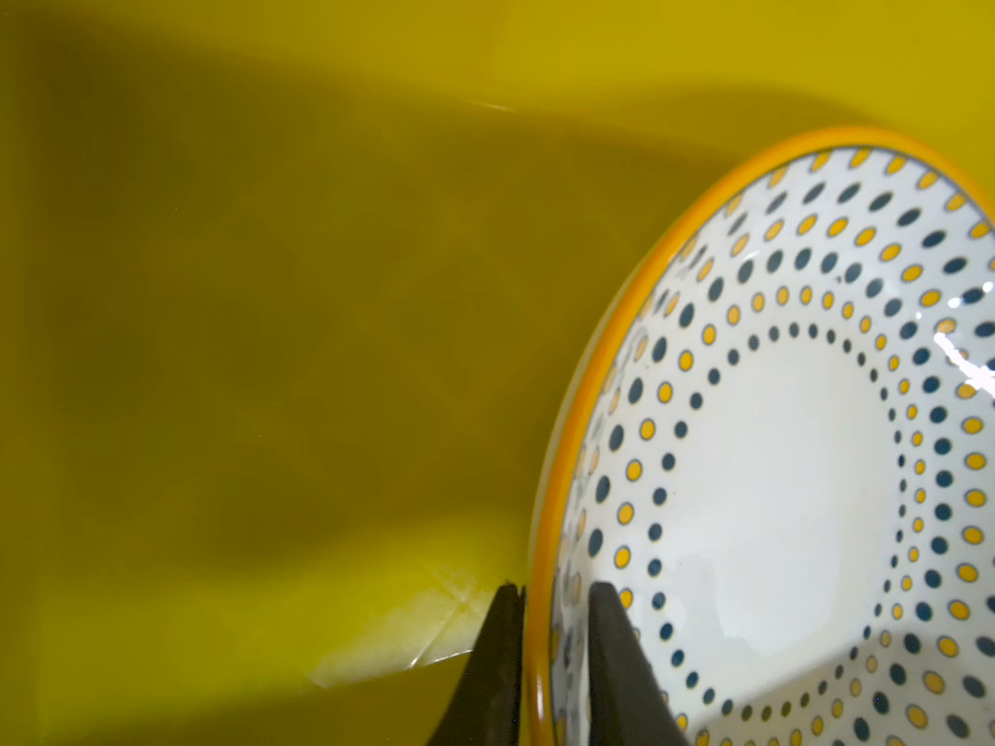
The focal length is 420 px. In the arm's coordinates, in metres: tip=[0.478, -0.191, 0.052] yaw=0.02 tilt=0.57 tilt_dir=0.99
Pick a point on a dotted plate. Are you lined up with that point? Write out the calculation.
Dotted plate: at (810, 506)
Going straight down, the gripper lands at: (551, 615)
Gap right in the picture ≈ 0.101 m
Gap up in the picture ≈ 0.008 m
Picture right, in the arm's axes = (cos(yaw), sin(yaw)) = (cos(0.02), sin(0.02)) = (1.000, 0.020)
Picture up, in the arm's axes = (-sin(yaw), cos(yaw)) = (-0.020, 1.000)
Move = gap right × picture right + gap up × picture up = 0.101 × (1.000, 0.020) + 0.008 × (-0.020, 1.000) = (0.101, 0.010) m
New position = tip + move = (0.478, -0.191) + (0.101, 0.010) = (0.579, -0.181) m
Length of the move = √(0.101² + 0.010²) = 0.101 m
Lined up (within 0.02 m)? 0.101 ≥ 0.02, so no
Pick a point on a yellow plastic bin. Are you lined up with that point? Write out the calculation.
Yellow plastic bin: at (313, 219)
Going straight down, the gripper lands at: (551, 615)
Gap right in the picture ≈ -0.051 m
Gap up in the picture ≈ 0.087 m
Picture right, in the arm's axes = (cos(yaw), sin(yaw)) = (cos(0.02), sin(0.02)) = (1.000, 0.020)
Picture up, in the arm's axes = (-sin(yaw), cos(yaw)) = (-0.020, 1.000)
Move = gap right × picture right + gap up × picture up = -0.051 × (1.000, 0.020) + 0.087 × (-0.020, 1.000) = (-0.053, 0.086) m
New position = tip + move = (0.478, -0.191) + (-0.053, 0.086) = (0.425, -0.105) m
Length of the move = √((-0.053)² + 0.086²) = 0.101 m
Lined up (within 0.02 m)? 0.101 ≥ 0.02, so no
